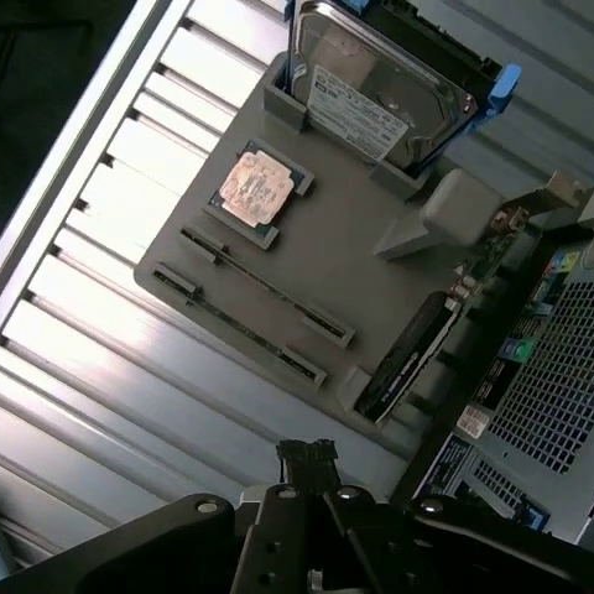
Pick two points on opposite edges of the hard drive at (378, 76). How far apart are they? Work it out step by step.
True span ≈ 10.4 cm
Edges: (291, 25), (467, 129)
Span in pixels = √((467 − 291)² + (129 − 25)²) = 204 px
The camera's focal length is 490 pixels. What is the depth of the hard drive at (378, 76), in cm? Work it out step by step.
Distance from the camera = focal length × true span ÷ span in pixels = 490 × 10.4 ÷ 204 = 25.0 cm
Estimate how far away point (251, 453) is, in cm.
37.1
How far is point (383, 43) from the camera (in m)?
0.217
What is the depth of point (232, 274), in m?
0.361
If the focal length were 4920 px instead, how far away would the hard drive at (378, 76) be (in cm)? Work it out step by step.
Distance from the camera = focal length × true span ÷ span in pixels = 4920 × 10.4 ÷ 204 = 250.8 cm
